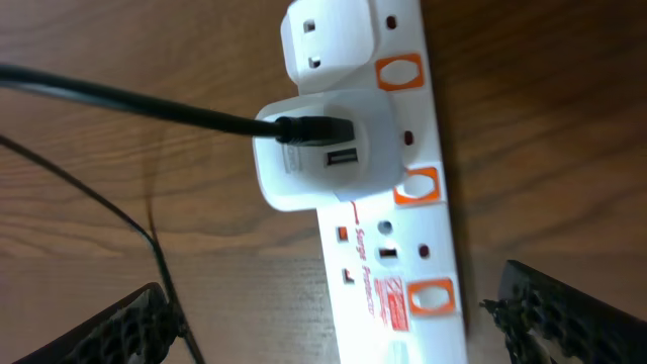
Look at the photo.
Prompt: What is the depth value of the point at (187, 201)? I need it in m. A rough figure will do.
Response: 0.24 meters

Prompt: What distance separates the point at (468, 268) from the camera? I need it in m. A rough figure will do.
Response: 0.17 meters

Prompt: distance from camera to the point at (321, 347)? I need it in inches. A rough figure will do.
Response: 8 inches

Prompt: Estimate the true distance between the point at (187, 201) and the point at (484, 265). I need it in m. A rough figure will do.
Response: 0.20 meters

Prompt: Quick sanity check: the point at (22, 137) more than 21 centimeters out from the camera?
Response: Yes

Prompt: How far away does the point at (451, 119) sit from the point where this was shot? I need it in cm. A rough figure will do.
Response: 17 centimeters

